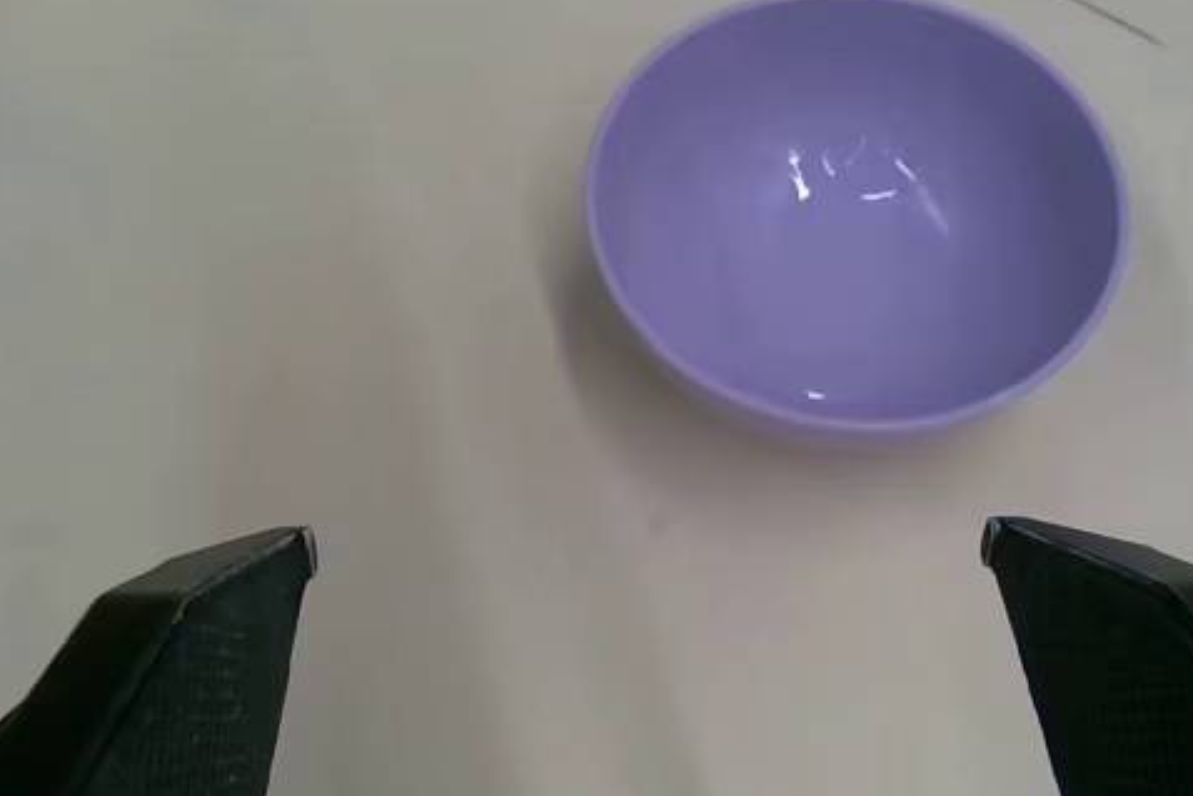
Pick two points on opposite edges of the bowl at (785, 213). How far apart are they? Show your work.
Real span ≈ 13.0 cm
Endpoints: (587, 213), (1124, 213)
Span in pixels = 1124 − 587 = 537 px
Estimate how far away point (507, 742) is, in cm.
23.8
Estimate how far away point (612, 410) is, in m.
0.27
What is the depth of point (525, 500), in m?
0.26
